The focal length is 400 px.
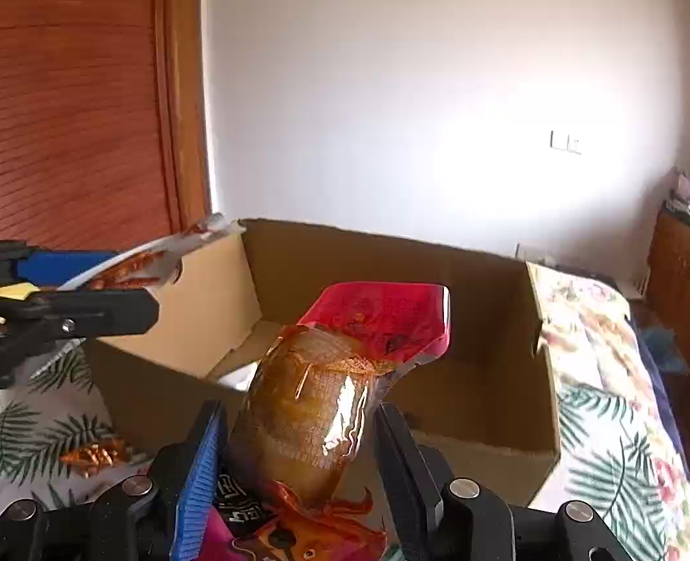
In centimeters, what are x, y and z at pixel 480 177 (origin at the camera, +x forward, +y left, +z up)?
(187.2, -68.0, 51.2)

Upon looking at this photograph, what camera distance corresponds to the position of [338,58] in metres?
1.806

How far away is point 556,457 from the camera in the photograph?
156 millimetres

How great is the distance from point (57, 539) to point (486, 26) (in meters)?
2.074

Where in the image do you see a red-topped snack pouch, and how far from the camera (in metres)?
[310,414], 0.097 metres

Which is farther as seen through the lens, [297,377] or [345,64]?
[345,64]

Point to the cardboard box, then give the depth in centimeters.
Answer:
[472,394], 36.6 centimeters

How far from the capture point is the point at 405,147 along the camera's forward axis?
1.922m

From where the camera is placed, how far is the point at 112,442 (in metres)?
0.281

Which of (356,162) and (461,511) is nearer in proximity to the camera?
(461,511)

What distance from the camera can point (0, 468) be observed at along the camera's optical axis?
226mm

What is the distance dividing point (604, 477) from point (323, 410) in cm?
31.9

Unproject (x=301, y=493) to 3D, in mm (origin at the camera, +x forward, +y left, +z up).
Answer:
(87, 10, -52)

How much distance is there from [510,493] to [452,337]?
0.237 m

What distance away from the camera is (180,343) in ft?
1.116

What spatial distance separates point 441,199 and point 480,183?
21.9 centimetres

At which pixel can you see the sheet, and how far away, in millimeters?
[615,461], 280 millimeters

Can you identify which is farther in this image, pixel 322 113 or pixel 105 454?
pixel 322 113

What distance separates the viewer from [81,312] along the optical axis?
4.79 inches

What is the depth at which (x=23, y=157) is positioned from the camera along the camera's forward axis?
67.0cm
